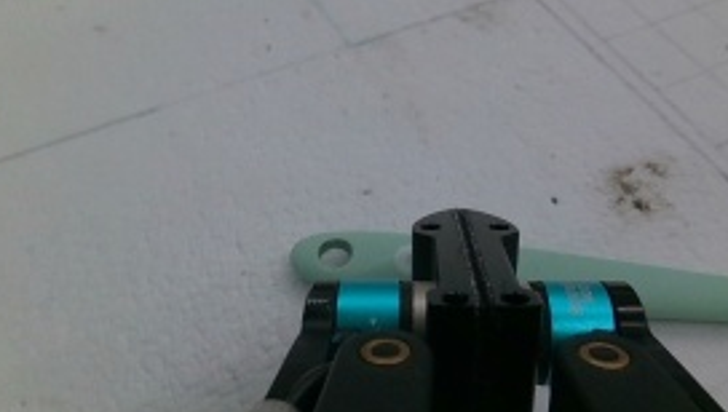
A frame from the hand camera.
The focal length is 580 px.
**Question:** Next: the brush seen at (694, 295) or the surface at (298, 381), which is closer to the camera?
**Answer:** the surface at (298, 381)

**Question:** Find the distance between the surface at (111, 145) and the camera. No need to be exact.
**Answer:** 15 centimeters

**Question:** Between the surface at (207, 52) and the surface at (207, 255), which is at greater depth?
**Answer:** the surface at (207, 52)

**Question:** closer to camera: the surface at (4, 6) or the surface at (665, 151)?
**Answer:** the surface at (665, 151)

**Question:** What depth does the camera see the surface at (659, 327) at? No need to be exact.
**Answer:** 12 centimeters

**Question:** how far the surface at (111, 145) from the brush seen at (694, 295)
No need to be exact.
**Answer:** 14 centimeters

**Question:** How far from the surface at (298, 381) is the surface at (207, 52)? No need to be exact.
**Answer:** 12 centimeters

